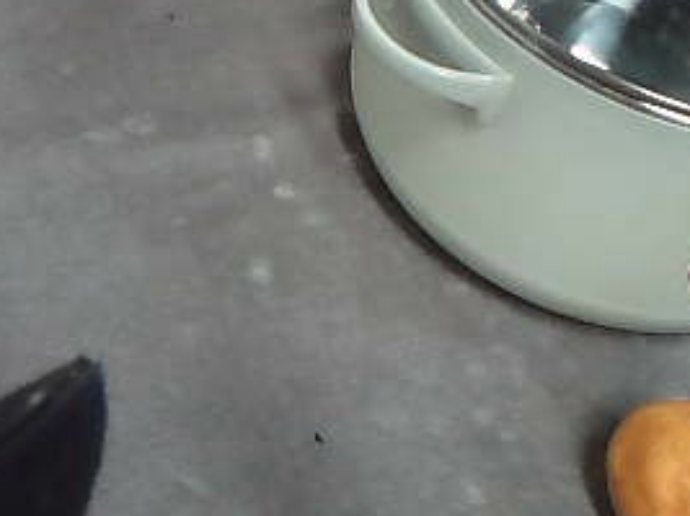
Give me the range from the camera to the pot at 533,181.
approx. 432 millimeters
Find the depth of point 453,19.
approx. 422 millimeters
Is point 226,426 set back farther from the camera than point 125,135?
no
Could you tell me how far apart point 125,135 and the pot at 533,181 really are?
approx. 191 millimeters
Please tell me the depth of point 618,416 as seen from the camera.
approx. 477 millimeters
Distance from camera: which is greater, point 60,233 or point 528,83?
point 60,233
